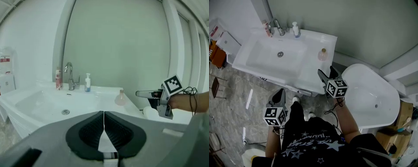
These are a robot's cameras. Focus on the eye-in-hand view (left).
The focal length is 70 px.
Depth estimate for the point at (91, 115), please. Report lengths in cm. 9.1 centimetres, roughly.
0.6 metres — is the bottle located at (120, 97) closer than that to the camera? yes
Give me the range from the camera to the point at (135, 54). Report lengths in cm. Maybe 73.9 centimetres.
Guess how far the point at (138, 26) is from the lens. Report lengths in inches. Around 26.0 inches.
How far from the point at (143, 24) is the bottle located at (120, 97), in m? About 1.057 metres.
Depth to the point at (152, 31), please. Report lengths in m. I'd say 0.676 metres.
